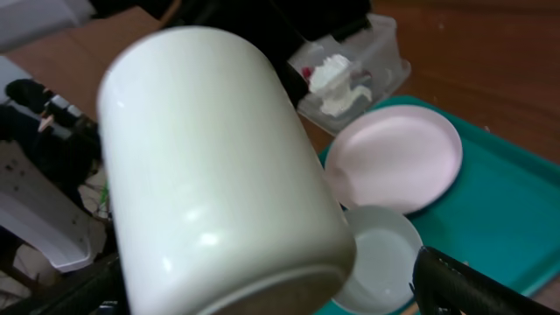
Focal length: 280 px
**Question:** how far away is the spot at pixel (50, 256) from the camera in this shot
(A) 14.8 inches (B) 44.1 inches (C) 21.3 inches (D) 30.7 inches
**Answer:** (A)

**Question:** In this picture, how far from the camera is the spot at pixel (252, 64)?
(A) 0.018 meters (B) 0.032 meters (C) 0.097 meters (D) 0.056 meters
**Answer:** (C)

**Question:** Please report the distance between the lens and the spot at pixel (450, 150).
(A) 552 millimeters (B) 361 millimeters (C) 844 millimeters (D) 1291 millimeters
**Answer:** (B)

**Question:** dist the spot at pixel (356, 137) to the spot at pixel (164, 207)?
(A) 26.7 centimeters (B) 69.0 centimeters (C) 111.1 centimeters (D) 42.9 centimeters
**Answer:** (D)

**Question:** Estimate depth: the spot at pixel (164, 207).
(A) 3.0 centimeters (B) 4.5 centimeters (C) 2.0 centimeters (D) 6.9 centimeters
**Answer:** (D)

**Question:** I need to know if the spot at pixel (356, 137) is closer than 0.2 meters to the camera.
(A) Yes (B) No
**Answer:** (B)

